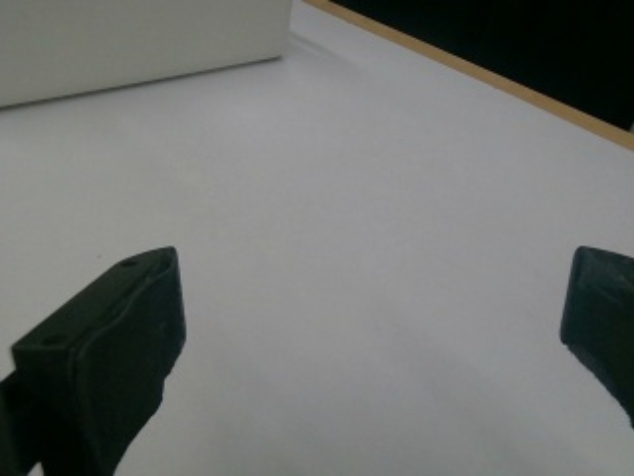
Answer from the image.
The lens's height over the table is 16 cm.
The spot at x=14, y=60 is 3 cm above the table.
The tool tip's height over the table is 8 cm.
